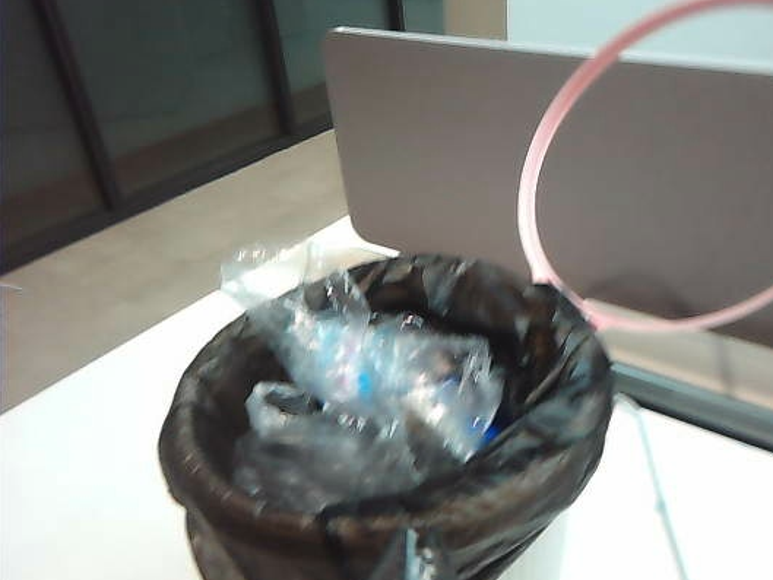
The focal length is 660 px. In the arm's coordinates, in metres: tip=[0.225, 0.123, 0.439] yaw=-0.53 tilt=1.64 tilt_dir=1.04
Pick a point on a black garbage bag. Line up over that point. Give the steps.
Black garbage bag: at (276, 566)
Spot straight below the gripper: below the picture
Gap right in the picture: about -0.102 m
Gap up in the picture: about 0.140 m
Picture right, in the arm's axes = (cos(yaw), sin(yaw)) = (cos(-0.53), sin(-0.53)) = (0.863, -0.506)
Picture up, in the arm's axes = (-sin(yaw), cos(yaw)) = (0.506, 0.863)
Move = gap right * picture right + gap up * picture up = -0.102 * (0.863, -0.506) + 0.140 * (0.506, 0.863) = (-0.017, 0.172) m
Target = tip + move = (0.225, 0.123) + (-0.017, 0.172) = (0.208, 0.295) m
Distance to move = sqrt((-0.017)^2 + 0.172^2) = 0.173 m
Lined up before moving (within 0.02 m)? 0.173 >= 0.02, so no
